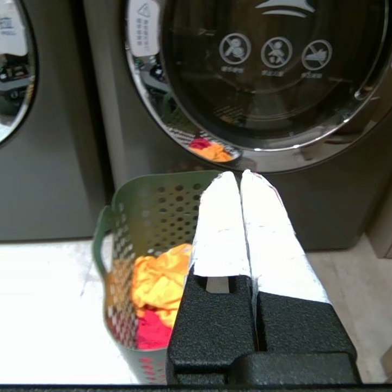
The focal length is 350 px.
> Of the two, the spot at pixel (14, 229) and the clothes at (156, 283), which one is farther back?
the spot at pixel (14, 229)
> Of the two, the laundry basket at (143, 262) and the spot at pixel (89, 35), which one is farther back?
the laundry basket at (143, 262)
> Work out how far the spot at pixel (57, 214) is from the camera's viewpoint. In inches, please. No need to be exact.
around 34 inches
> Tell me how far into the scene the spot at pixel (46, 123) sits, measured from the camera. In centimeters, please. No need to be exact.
around 71 centimeters
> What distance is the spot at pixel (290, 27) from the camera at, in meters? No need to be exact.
around 0.57 meters
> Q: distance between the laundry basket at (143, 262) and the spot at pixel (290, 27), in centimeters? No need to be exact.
around 55 centimeters
